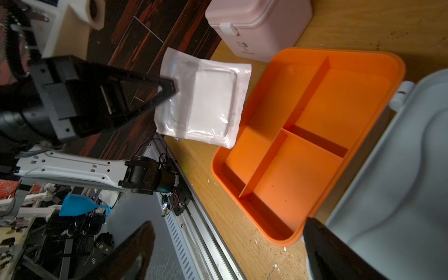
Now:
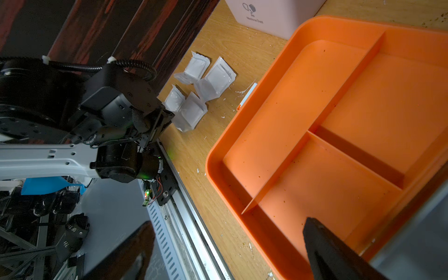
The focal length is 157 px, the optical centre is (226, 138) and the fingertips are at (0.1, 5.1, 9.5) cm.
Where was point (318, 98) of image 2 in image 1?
[290, 105]
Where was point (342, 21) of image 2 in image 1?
[302, 50]
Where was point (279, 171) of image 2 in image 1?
[266, 162]
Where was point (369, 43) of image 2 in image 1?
[322, 63]
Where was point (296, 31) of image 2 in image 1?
[271, 60]
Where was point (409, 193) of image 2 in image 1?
[346, 160]
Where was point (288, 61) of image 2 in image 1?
[268, 81]
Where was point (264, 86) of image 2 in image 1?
[252, 100]
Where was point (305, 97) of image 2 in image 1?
[282, 105]
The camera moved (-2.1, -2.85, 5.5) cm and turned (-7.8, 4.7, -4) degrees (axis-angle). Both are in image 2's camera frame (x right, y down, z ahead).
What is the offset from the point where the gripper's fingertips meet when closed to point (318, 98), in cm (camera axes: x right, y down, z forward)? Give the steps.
In image 1: (290, 105)
Lens distortion: small
Corrected for the turn = (290, 105) rotated by (7.8, -4.7, 4) degrees = (280, 87)
Disparity in x = 280 − 318 = -38 px
Pixels from centre = 280 − 226 = 54 px
Depth = (focal length × move right − pixels from centre × move ahead) / disparity = (157 × (-2.1) − 54 × 5.5) / (-38) = (-329.7 − 297) / (-38) = -626.7 / (-38) = 16.5 cm
Right of the camera ≈ 9.6 cm
Down from the camera ≈ -4.0 cm
Offset = (right, down, depth) − fingertips = (9.6, -4.0, 16.5) − (0.1, 5.1, 9.5) = (9.5, -9.1, 7.0) cm
Between the fingers? no
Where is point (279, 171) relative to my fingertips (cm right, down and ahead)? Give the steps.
In image 1: (266, 162)
Lens distortion: small
Corrected for the turn = (266, 162) rotated by (7.8, -4.7, 4) degrees = (251, 142)
Disparity in y = 142 − 171 = -29 px
Pixels from centre = 142 − 138 = 4 px
Depth = (focal length × move down − pixels from centre × move ahead) / disparity = (157 × (-2.85) − 4 × 5.5) / (-29) = (-447.45 − 22) / (-29) = -469.45 / (-29) = 16.2 cm
Right of the camera ≈ 5.4 cm
Down from the camera ≈ 3.2 cm
Offset = (right, down, depth) − fingertips = (5.4, 3.2, 16.2) − (0.1, 5.1, 9.5) = (5.3, -1.9, 6.7) cm
Between the fingers? no
